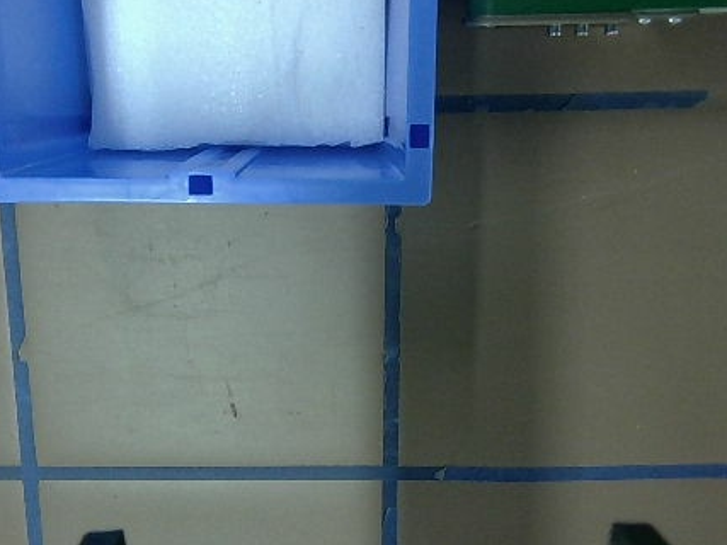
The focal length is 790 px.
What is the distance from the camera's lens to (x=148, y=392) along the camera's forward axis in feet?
1.659

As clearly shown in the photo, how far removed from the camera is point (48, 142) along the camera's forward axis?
390 mm

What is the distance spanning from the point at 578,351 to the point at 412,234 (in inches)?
5.12

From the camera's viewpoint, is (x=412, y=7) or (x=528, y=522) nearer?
(x=412, y=7)

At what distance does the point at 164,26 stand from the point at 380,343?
23.1 centimetres

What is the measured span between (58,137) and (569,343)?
33.0 centimetres

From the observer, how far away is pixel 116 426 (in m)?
0.509

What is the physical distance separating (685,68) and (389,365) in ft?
0.820

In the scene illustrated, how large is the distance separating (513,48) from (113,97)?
233 millimetres

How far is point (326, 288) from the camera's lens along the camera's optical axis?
1.629 ft

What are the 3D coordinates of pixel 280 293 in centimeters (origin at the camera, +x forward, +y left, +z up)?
(49.6, 5.3, -1.3)

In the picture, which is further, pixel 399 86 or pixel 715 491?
pixel 715 491

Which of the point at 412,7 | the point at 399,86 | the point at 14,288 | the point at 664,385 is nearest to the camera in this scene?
the point at 412,7

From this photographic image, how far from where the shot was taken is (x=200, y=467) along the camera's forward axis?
518 mm

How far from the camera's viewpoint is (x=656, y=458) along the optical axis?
1.744 feet

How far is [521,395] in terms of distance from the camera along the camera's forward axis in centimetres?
51.8

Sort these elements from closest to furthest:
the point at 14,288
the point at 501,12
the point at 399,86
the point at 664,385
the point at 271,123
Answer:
the point at 399,86
the point at 501,12
the point at 271,123
the point at 14,288
the point at 664,385

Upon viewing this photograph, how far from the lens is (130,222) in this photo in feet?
1.578

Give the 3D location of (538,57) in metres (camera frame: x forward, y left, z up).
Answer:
(0.472, -0.102, 0.127)

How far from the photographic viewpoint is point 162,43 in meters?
0.427

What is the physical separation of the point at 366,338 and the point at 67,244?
19.8 cm

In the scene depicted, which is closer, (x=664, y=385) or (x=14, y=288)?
(x=14, y=288)

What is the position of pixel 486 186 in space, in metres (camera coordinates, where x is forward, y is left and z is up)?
(0.487, -0.074, 0.052)
